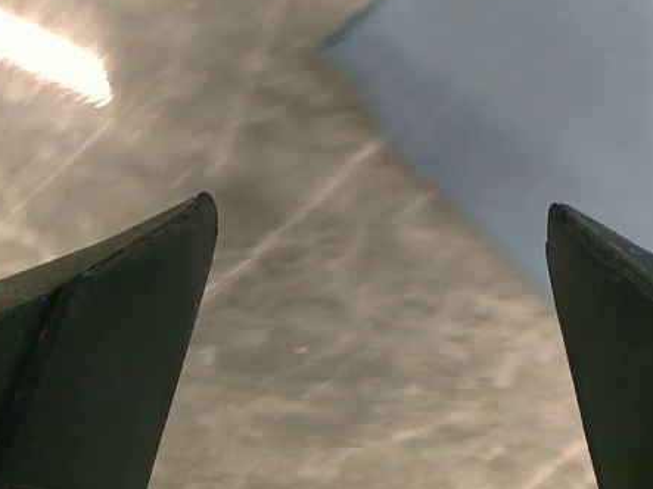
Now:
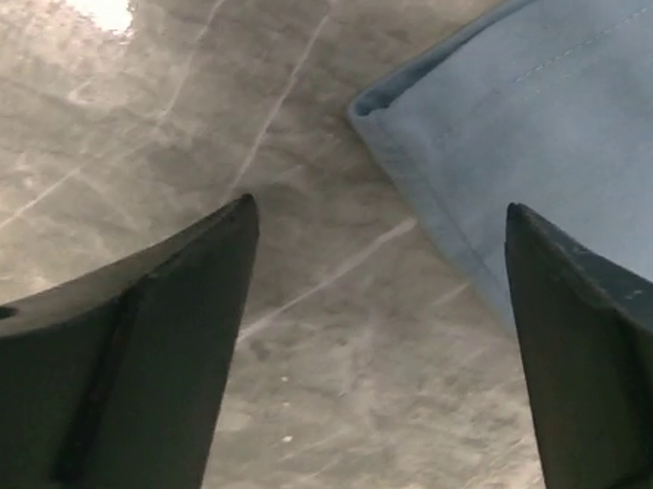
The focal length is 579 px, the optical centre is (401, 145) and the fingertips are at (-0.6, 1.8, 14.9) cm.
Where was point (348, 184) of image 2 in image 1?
[323, 115]
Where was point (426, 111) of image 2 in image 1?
[377, 46]
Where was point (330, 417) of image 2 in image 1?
[335, 326]
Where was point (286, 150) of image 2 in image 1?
[270, 92]
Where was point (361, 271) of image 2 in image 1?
[343, 190]
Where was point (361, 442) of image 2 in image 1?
[364, 347]
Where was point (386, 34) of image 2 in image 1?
out of view
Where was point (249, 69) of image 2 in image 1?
[233, 28]
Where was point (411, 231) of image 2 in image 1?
[380, 150]
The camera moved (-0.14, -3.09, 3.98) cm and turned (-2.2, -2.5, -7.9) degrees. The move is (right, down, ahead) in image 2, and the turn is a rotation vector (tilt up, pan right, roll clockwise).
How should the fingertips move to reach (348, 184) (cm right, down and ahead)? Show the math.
Match in image 1: (323, 115)
Lens distortion: small
Without the rotation = (323, 115) rotated by (2.2, 2.5, 7.9) degrees = (355, 84)
Disparity in y = 84 − 184 = -100 px
Pixels from centre = 84 − 145 = -61 px
Depth = (focal length × move down − pixels from centre × move ahead) ÷ disparity = (579 × (-3.09) − (-61) × 3.98) ÷ (-100) = (-1789.11 − (-242.78)) ÷ (-100) = -1546.33 ÷ (-100) = 15.5 cm
Right of the camera = (x − centre x) × depth ÷ focal length = (348 − 401) × 15.5 ÷ 579 = -1.4 cm
Down from the camera = (y − centre y) × depth ÷ focal length = (184 − 145) × 15.5 ÷ 579 = 1.0 cm
Offset = (right, down, depth) − fingertips = (-1.4, 1.0, 15.5) − (-0.6, 1.8, 14.9) = (-0.8, -0.8, 0.6) cm
Is that point where the fingertips would close? maybe
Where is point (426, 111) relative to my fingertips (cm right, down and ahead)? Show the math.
Match in image 1: (377, 46)
Lens distortion: small
Without the rotation = (377, 46) rotated by (2.2, 2.5, 7.9) degrees = (418, 22)
Disparity in y = 22 − 111 = -89 px
Pixels from centre = 22 − 145 = -123 px
Depth = (focal length × move down − pixels from centre × move ahead) ÷ disparity = (579 × (-3.09) − (-123) × 3.98) ÷ (-89) = (-1789.11 − (-489.54)) ÷ (-89) = -1299.57 ÷ (-89) = 14.6 cm
Right of the camera = (x − centre x) × depth ÷ focal length = (426 − 401) × 14.6 ÷ 579 = 0.6 cm
Down from the camera = (y − centre y) × depth ÷ focal length = (111 − 145) × 14.6 ÷ 579 = -0.9 cm
Offset = (right, down, depth) − fingertips = (0.6, -0.9, 14.6) − (-0.6, 1.8, 14.9) = (1.2, -2.7, -0.3) cm
Is that point where the fingertips would close? no
